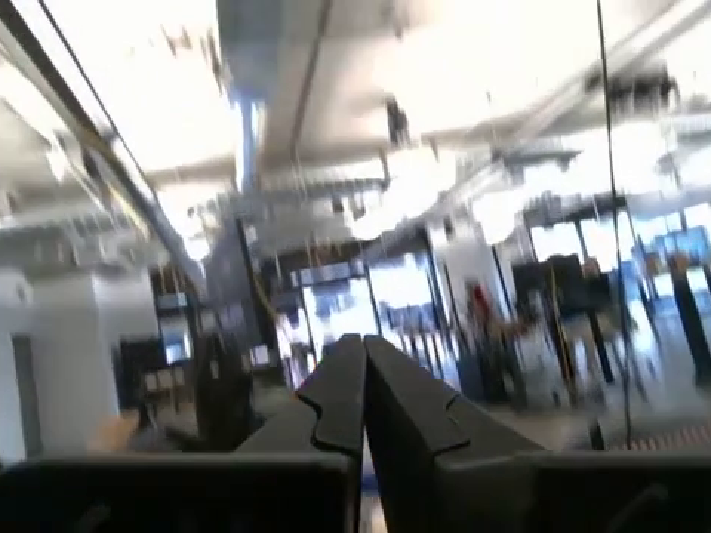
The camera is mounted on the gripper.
Q: How far away from the viewer does point (437, 89) sit?
(a) 21.7ft (b) 13.2ft (c) 8.1ft
A: (b)
Q: Is point (640, 48) more in the foreground than point (437, 190)?
(a) No (b) Yes
A: (b)
Q: Compare the depth of point (273, 42) and point (30, 407); which is closer to the camera?
(a) point (273, 42) (b) point (30, 407)
A: (a)
Q: which is deeper point (119, 61) or point (421, 171)
(a) point (119, 61) (b) point (421, 171)
A: (b)
Q: If you measured straight from point (421, 171) to point (119, 61) with a ruler, what would you get?
(a) 9.8ft (b) 5.5ft
A: (a)
Q: Based on this photo, what's the distance between point (437, 89) and point (640, 48)?
(a) 4.9ft (b) 8.0ft
A: (a)
Q: How far is it from point (30, 407) over to point (273, 42)?
(a) 12.5ft (b) 22.9ft (c) 41.9ft
A: (a)
